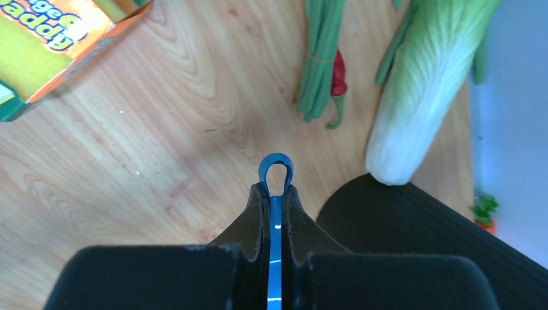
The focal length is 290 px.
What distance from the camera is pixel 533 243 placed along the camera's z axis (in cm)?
48.4

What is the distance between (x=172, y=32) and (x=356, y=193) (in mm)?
301

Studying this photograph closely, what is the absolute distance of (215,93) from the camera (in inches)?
12.36

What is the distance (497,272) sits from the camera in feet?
0.80

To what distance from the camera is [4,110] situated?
20.9 centimetres

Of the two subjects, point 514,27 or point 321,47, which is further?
point 514,27

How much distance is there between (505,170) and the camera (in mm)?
466

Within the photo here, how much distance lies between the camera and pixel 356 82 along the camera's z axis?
0.35 meters

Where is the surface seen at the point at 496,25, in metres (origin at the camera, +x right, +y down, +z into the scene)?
(0.285, -0.165, 0.356)

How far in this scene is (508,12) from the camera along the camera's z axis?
1.092 feet

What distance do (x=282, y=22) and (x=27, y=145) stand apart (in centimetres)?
28.6

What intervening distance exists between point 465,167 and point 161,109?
49.2cm

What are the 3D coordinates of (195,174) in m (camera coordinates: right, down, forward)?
(-0.096, 0.023, 0.350)

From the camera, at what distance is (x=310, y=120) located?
337mm

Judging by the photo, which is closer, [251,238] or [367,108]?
[251,238]

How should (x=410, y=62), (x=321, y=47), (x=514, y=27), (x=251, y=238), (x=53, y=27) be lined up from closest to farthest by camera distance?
(x=251, y=238), (x=53, y=27), (x=321, y=47), (x=410, y=62), (x=514, y=27)

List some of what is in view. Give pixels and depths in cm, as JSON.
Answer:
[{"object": "red chili", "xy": [339, 73], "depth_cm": 31.8}]

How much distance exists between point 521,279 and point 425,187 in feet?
0.82
